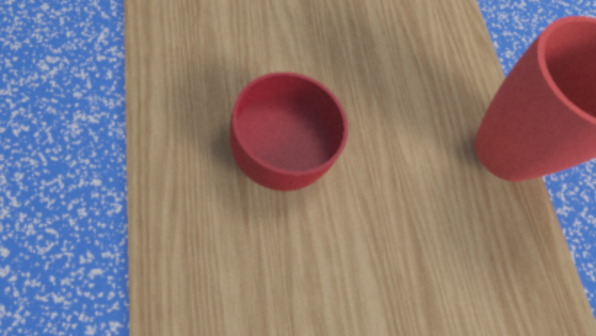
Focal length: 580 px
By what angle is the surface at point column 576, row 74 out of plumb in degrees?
approx. 7°

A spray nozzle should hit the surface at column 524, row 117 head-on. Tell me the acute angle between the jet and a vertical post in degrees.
approx. 85°

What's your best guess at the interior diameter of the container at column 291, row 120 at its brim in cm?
approx. 5.0 cm

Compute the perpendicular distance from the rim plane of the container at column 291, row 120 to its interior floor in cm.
approx. 1.8 cm

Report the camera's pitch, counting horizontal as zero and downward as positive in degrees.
approx. 61°

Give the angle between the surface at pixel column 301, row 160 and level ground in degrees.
approx. 0°

